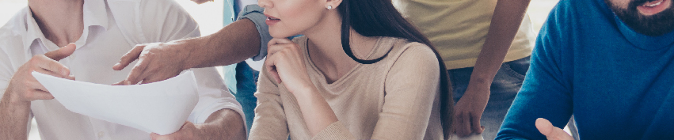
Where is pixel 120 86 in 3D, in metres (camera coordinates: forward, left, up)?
(1.46, 0.34, -0.03)

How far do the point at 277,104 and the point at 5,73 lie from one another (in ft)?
2.12

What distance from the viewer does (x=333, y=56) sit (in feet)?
6.15

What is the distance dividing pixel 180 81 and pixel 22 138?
0.58 m

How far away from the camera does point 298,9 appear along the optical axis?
71.3 inches

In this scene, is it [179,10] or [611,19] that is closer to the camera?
[611,19]

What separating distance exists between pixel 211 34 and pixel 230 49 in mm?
52

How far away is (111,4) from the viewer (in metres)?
2.11

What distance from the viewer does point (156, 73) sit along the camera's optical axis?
1.82 metres

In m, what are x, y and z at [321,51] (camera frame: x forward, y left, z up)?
(1.89, 0.03, 0.04)

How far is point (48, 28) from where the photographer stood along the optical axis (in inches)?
83.1

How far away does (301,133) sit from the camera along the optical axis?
71.2 inches

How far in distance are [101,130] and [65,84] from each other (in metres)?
0.54

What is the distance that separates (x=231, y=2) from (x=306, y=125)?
651 millimetres

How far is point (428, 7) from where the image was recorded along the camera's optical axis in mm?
2177

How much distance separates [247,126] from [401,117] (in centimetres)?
81

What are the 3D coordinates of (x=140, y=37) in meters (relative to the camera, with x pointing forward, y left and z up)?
(2.11, 0.44, 0.07)

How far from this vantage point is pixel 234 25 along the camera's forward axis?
201cm

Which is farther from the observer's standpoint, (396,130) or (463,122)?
(463,122)

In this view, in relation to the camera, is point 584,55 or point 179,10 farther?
point 179,10

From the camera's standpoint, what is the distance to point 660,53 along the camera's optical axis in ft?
5.38
